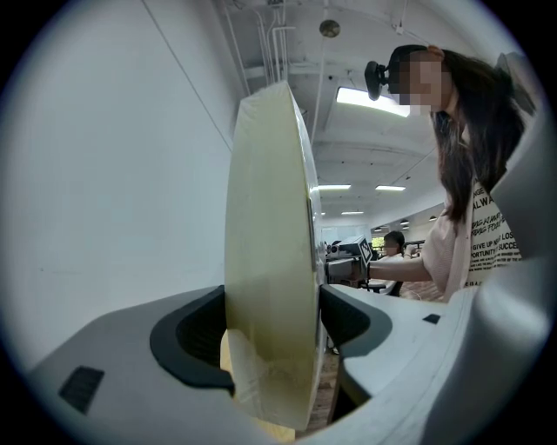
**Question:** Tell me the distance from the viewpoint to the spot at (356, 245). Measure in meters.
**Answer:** Approximately 0.28 meters.

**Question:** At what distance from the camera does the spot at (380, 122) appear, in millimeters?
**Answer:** 1844 millimeters.

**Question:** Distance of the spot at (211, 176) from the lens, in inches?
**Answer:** About 37 inches.

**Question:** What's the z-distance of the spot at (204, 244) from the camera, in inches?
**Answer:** That's 33 inches.

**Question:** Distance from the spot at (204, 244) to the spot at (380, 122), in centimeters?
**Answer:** It comes to 351 centimeters.

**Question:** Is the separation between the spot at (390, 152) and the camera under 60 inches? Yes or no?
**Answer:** No.

